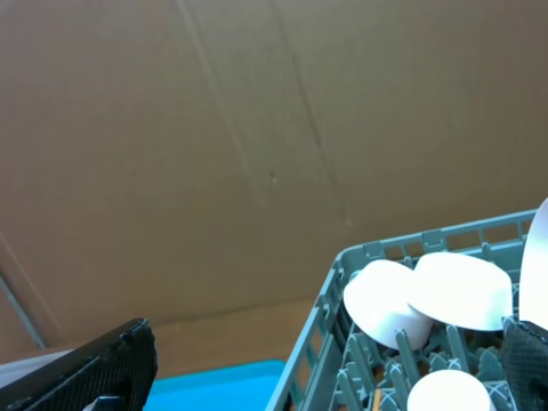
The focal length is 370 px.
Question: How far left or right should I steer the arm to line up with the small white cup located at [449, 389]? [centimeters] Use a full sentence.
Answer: Compared with the fingertips, the small white cup located at [449, 389] sits off to the side by 8 cm to the right.

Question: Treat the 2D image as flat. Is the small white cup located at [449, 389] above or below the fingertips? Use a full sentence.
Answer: In the 2D image, the small white cup located at [449, 389] is below the fingertips.

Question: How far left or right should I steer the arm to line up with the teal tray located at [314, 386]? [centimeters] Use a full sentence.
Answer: Compared with the fingertips, the teal tray located at [314, 386] sits off to the side by 2 cm to the left.

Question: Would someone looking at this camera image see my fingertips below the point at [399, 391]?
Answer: No.

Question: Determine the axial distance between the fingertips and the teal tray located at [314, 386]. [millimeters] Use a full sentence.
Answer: Looking down the gripper's axis, the fingertips are behind the teal tray located at [314, 386] by 202 mm.

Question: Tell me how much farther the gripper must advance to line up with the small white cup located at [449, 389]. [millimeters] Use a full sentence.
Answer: Projected onto the approach axis, the distance from the fingertips to the small white cup located at [449, 389] comes to 109 mm.

